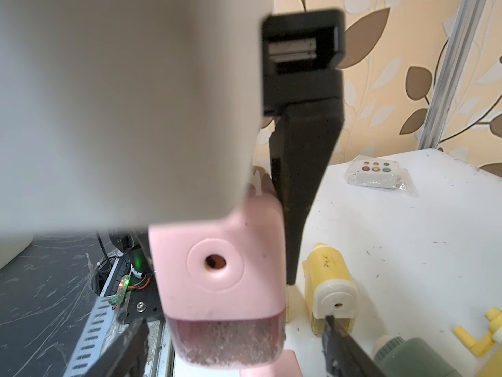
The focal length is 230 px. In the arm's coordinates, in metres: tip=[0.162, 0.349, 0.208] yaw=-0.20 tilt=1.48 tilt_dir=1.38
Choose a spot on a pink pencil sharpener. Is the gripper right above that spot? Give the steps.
Pink pencil sharpener: pixel (219, 262)
Spot straight below the gripper: (236, 332)
Offset right in the picture ≈ -0.004 m
Offset up in the picture ≈ 0.010 m
Picture right, in the arm's axes = (cos(yaw), sin(yaw)) = (cos(-0.20), sin(-0.20)) = (0.980, -0.199)
Picture up, in the arm's axes = (-sin(yaw), cos(yaw)) = (0.199, 0.980)
Move = offset right · picture right + offset up · picture up = -0.004 · (0.980, -0.199) + 0.010 · (0.199, 0.980) = (-0.002, 0.011) m
Goal = tip + move = (0.162, 0.349) + (-0.002, 0.011) = (0.160, 0.360) m
Length of the move = √((-0.002)² + 0.011²) = 0.011 m
Lined up (within 0.02 m)? 0.011 < 0.02, so yes
